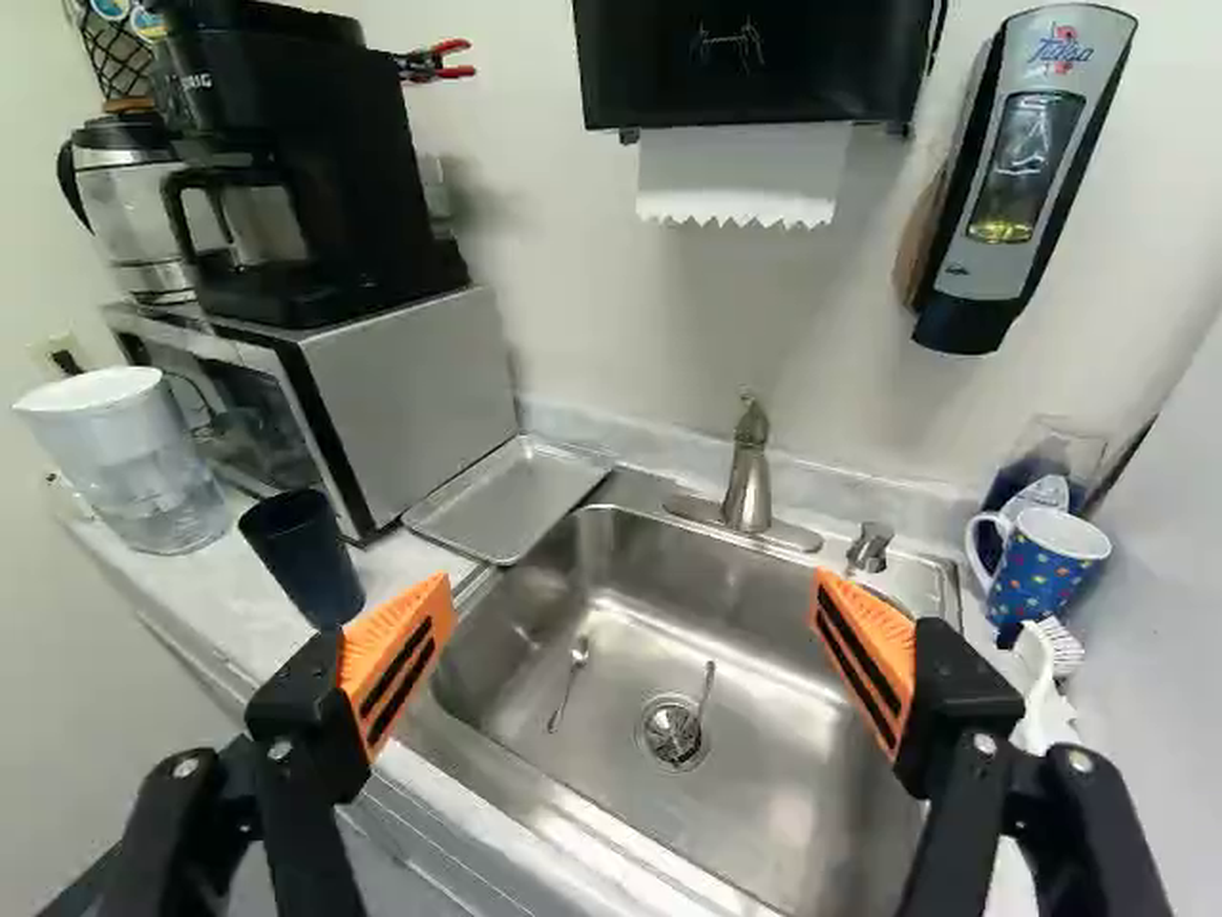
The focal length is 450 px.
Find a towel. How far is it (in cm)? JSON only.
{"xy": [741, 178], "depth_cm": 43.0}
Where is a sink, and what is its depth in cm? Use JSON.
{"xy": [785, 793], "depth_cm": 60.8}
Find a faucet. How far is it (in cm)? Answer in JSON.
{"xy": [745, 480], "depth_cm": 51.7}
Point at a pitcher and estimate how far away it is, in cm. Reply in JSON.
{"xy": [155, 480], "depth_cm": 62.8}
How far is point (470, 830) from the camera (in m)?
0.405
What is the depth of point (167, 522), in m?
0.657
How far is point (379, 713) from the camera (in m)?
0.130
